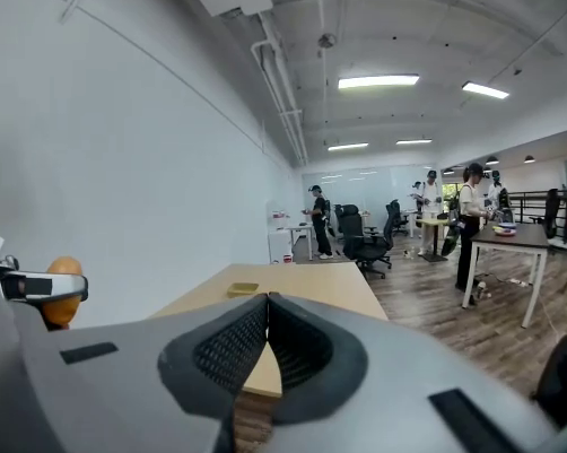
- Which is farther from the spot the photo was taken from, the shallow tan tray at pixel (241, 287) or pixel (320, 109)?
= pixel (320, 109)
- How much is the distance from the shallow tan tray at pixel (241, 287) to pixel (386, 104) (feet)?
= 16.4
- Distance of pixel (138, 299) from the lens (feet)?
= 1.9
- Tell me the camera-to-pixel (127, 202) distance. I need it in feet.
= 1.8
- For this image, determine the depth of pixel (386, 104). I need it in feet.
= 10.9
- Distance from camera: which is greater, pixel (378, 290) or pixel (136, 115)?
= pixel (378, 290)
